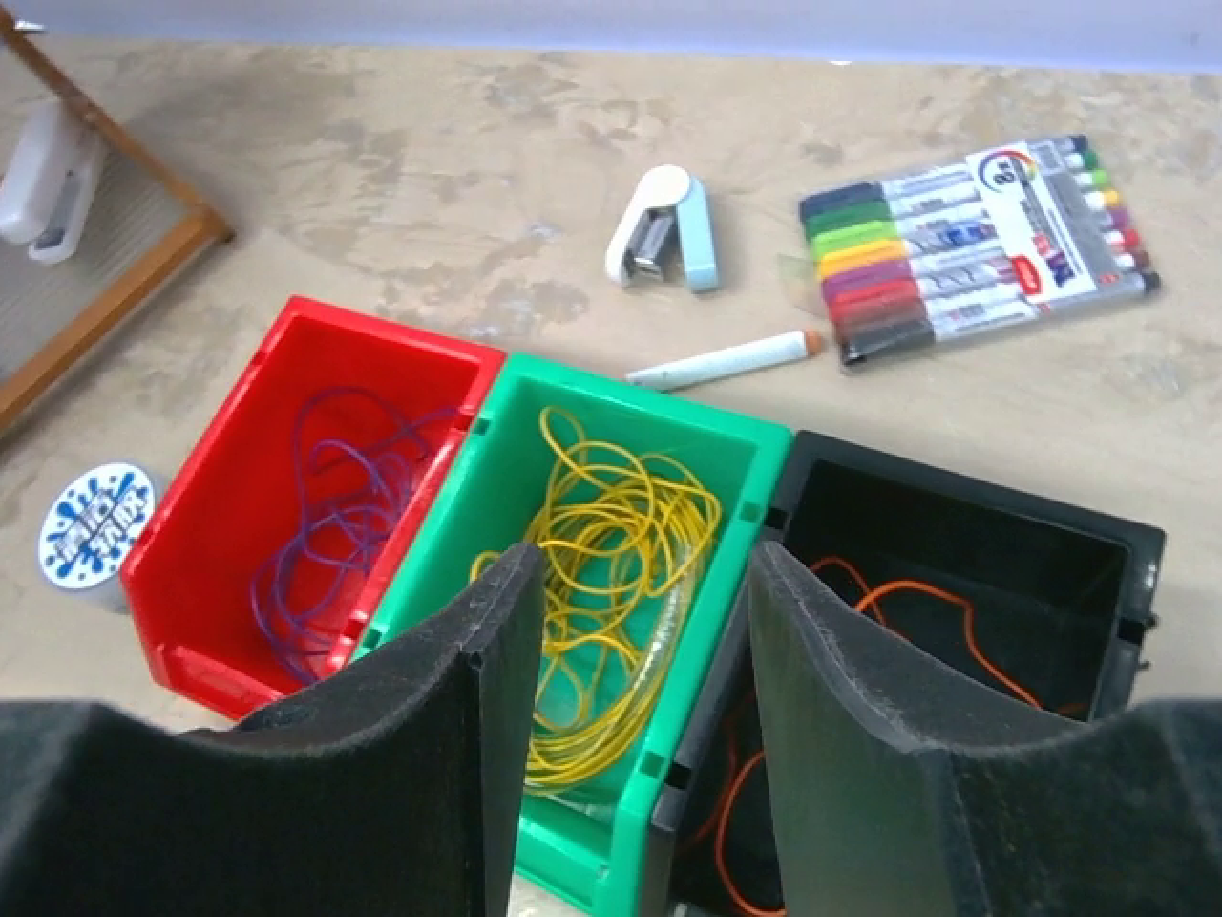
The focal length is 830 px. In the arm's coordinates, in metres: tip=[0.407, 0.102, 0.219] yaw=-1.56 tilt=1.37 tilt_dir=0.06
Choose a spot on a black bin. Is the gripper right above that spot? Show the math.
Black bin: at (1051, 564)
Spot straight below the gripper: (771, 738)
Error right in the picture ≈ 0.106 m
Error up in the picture ≈ 0.047 m
Picture right, in the arm's axes = (cos(yaw), sin(yaw)) = (cos(-1.56), sin(-1.56)) = (0.011, -1.000)
Picture up, in the arm's axes = (-sin(yaw), cos(yaw)) = (1.000, 0.011)
Move = error right × picture right + error up × picture up = 0.106 × (0.011, -1.000) + 0.047 × (1.000, 0.011) = (0.048, -0.105) m
New position = tip + move = (0.407, 0.102) + (0.048, -0.105) = (0.455, -0.003) m
Length of the move = √(0.048² + (-0.105)²) = 0.115 m
Lined up (within 0.02 m)? 0.115 ≥ 0.02, so no
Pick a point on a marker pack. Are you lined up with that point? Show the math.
Marker pack: at (972, 247)
Spot straight below the gripper: (771, 738)
Error right in the picture ≈ 0.110 m
Error up in the picture ≈ 0.213 m
Picture right, in the arm's axes = (cos(yaw), sin(yaw)) = (cos(-1.56), sin(-1.56)) = (0.011, -1.000)
Picture up, in the arm's axes = (-sin(yaw), cos(yaw)) = (1.000, 0.011)
Move = error right × picture right + error up × picture up = 0.110 × (0.011, -1.000) + 0.213 × (1.000, 0.011) = (0.214, -0.108) m
New position = tip + move = (0.407, 0.102) + (0.214, -0.108) = (0.621, -0.006) m
Length of the move = √(0.214² + (-0.108)²) = 0.240 m
Lined up (within 0.02 m)? 0.240 ≥ 0.02, so no
